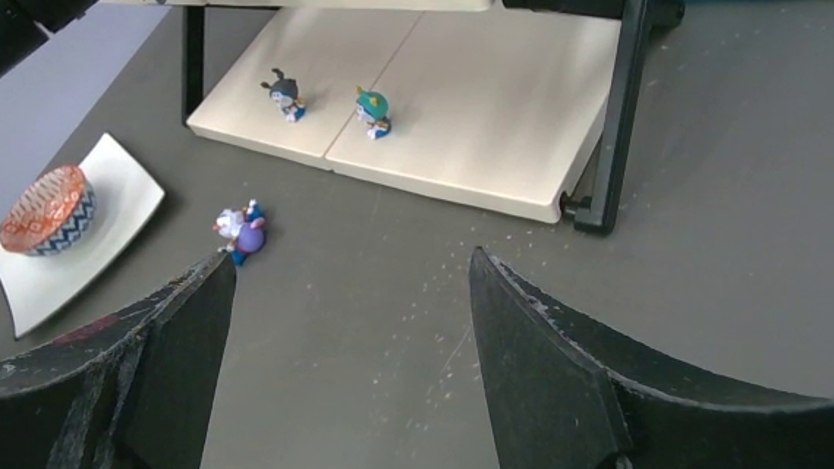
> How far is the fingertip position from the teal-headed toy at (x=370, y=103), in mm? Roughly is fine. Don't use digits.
three hundred sixty-six millimetres
